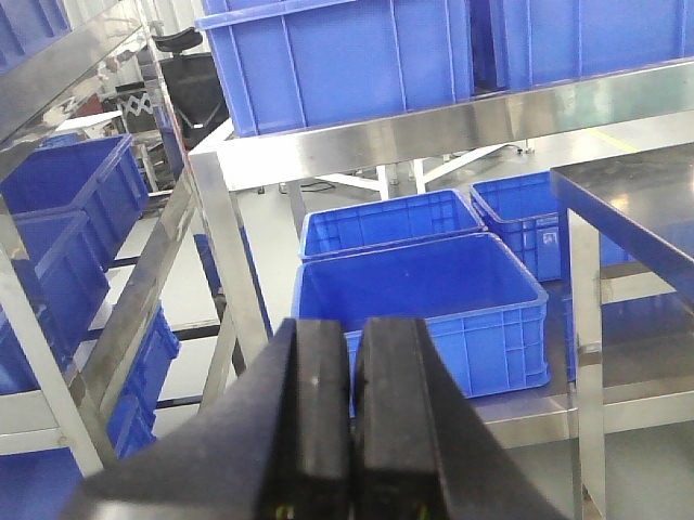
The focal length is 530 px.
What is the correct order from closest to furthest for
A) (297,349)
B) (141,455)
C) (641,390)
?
(141,455) → (297,349) → (641,390)

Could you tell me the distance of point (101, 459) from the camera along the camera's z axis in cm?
81.0

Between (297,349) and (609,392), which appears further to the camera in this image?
(609,392)

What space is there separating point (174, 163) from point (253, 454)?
4.410 feet

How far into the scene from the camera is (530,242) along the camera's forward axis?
3.843 feet

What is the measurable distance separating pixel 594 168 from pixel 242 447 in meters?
0.689

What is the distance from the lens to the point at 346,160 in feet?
2.226

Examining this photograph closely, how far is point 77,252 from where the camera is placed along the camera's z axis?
955mm

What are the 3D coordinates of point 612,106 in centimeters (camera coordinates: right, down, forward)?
(33.5, -16.0, 66.1)

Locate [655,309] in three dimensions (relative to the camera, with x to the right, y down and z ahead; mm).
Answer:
(613, 139, 1045)

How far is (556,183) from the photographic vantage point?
676mm

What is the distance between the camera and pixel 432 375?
89 mm

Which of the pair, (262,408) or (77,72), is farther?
(77,72)

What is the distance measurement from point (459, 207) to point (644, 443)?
0.693 meters

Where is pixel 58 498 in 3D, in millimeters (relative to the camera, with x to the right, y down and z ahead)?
(-558, 523, 1074)

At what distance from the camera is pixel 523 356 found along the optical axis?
88.9 cm

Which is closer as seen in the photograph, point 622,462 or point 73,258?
point 73,258

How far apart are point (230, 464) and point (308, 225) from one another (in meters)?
1.317

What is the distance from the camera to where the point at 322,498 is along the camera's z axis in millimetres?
74

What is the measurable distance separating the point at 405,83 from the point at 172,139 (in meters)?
0.830

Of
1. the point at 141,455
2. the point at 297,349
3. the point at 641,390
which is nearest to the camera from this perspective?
the point at 141,455

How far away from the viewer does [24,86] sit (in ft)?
2.621

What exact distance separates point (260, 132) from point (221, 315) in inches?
34.04
